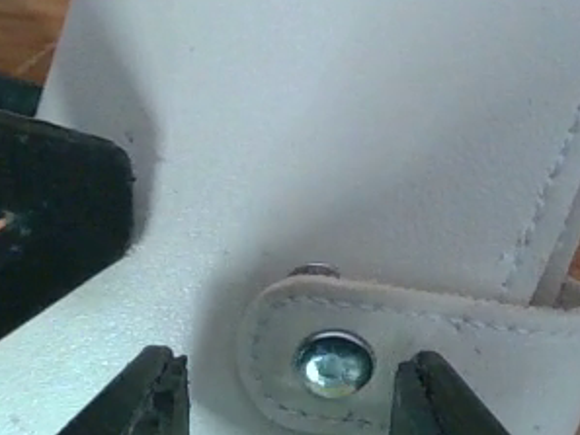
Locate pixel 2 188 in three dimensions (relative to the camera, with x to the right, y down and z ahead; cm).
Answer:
(-3.2, -0.3, 8.5)

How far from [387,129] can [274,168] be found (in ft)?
0.050

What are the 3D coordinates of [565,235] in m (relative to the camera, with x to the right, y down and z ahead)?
(0.034, 0.002, 0.096)

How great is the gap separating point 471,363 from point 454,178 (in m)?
0.022

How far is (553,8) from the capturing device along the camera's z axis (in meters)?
0.089

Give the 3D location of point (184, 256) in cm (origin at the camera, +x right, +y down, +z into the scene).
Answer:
(-1.4, 0.5, 10.3)

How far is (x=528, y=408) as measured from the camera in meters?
0.097

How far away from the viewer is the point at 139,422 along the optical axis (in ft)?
0.252

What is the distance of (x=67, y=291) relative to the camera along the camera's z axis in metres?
0.097

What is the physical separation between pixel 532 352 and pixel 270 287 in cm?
3.3

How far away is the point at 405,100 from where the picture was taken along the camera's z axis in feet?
0.308

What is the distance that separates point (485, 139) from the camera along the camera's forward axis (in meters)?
0.093

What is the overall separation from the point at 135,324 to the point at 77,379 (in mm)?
12

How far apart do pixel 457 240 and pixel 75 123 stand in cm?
5.3

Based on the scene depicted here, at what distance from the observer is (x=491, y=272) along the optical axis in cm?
9.5

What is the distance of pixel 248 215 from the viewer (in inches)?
3.94

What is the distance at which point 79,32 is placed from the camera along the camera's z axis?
10.3 centimetres

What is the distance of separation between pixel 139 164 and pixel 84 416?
0.037 meters
